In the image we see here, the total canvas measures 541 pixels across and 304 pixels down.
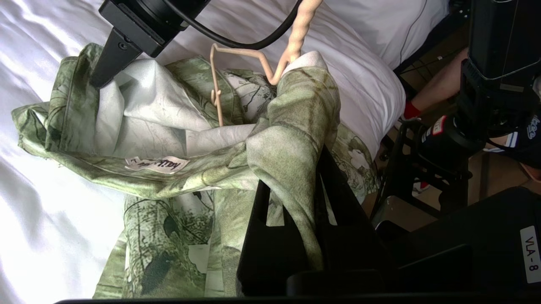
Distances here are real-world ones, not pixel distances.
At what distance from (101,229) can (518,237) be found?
346mm

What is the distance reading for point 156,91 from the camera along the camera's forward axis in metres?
0.268

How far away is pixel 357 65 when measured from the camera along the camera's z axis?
56.5 cm

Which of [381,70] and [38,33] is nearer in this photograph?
[38,33]

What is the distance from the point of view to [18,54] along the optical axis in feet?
0.981

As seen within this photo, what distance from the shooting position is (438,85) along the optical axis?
4.123 feet

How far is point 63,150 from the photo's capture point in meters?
0.230

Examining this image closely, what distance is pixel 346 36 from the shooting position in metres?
0.603

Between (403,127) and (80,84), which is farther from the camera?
(403,127)

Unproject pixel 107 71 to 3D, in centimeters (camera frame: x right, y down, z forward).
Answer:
(-14.6, -7.8, 24.7)

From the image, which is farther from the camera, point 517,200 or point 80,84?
point 80,84

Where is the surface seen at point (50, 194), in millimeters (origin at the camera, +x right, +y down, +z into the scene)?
(-206, 36, 257)

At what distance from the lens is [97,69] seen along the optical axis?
9.69 inches

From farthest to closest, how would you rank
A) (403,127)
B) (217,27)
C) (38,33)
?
(403,127) > (217,27) > (38,33)

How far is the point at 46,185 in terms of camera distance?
10.17 inches

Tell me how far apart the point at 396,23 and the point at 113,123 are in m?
1.119

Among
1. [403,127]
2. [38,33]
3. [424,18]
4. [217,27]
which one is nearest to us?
[38,33]

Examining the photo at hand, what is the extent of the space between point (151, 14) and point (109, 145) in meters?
0.133

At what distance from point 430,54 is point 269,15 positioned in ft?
3.365

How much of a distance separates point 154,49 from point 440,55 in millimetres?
1351

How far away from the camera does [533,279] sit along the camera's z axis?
16.8cm

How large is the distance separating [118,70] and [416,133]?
0.530m

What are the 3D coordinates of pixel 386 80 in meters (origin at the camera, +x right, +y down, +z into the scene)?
(0.266, -0.172, 0.605)
